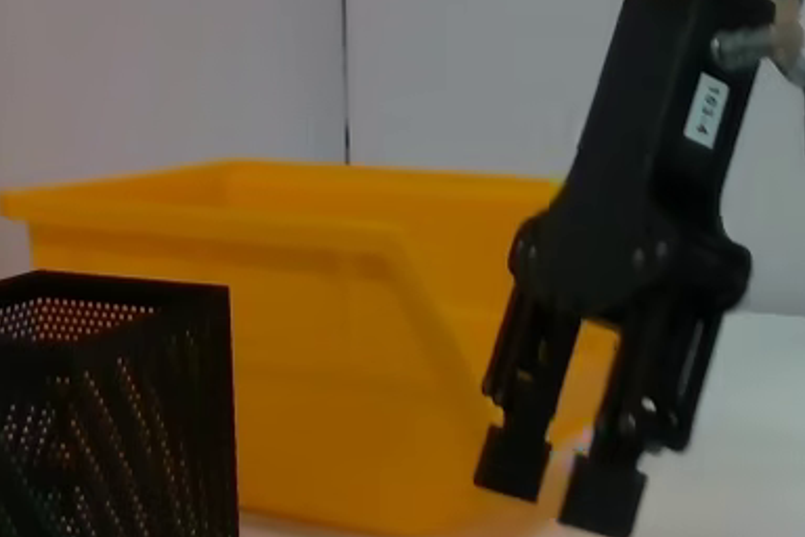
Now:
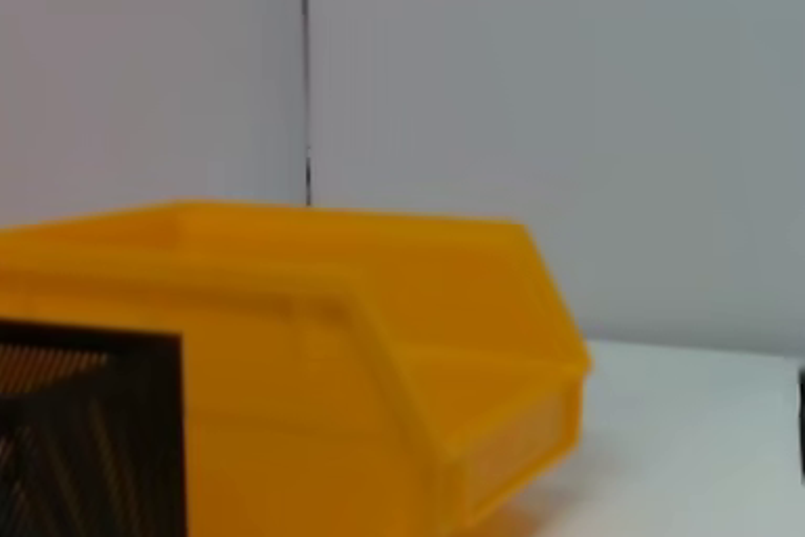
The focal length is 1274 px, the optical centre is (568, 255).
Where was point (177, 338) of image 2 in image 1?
[223, 291]
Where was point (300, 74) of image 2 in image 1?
[340, 35]
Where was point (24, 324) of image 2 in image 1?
[71, 275]
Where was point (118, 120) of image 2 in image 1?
[160, 80]
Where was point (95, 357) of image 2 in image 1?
[143, 308]
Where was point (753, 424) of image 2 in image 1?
[800, 384]
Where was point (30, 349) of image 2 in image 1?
[78, 300]
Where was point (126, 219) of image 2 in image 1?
[170, 176]
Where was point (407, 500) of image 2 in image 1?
[455, 453]
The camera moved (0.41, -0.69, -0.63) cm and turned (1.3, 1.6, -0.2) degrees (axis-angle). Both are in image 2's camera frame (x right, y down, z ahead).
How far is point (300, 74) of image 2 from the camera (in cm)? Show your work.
In image 1: (340, 35)
Lens distortion: small
Without the rotation = (340, 35) rotated by (-1.3, -1.6, 0.2) degrees = (305, 63)
Shift in y = 63 − 74 = -11 px
Pixels from centre = 63 − 255 = -192 px
Depth = (focal length × move down − pixels from centre × move ahead) ÷ shift = (1274 × (-0.69) − (-192) × (-0.63)) ÷ (-11) = (-879.06 − 120.96) ÷ (-11) = -1000.02 ÷ (-11) = 90.9 cm
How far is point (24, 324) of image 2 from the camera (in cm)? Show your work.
In image 1: (71, 275)
Lens distortion: small
Without the rotation = (71, 275) rotated by (-1.3, -1.6, 0.2) degrees = (29, 303)
Shift in y = 303 − 324 = -21 px
Pixels from centre = 303 − 255 = 48 px
Depth = (focal length × move down − pixels from centre × move ahead) ÷ shift = (1274 × (-0.69) − 48 × (-0.63)) ÷ (-21) = (-879.06 − (-30.24)) ÷ (-21) = -848.82 ÷ (-21) = 40.4 cm
